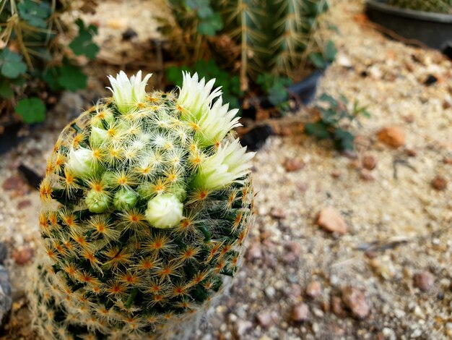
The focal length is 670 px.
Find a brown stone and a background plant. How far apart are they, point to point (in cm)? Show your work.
Brown stone: at (331, 221), depth: about 40.7 cm
Background plant: at (336, 121), depth: about 45.8 cm
Difference across the image: about 6.5 cm
Depth difference = 45.8 - 40.7 = 5.1 cm
Straight-line distance = sqrt(difference across the image^2 + depth difference^2) = sqrt(6.5^2 + 5.1^2) = 8.3 cm
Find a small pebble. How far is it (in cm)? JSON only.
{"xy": [356, 302], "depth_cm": 36.1}
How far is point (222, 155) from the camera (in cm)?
26.7
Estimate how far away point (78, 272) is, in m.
0.280
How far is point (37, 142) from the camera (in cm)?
44.3
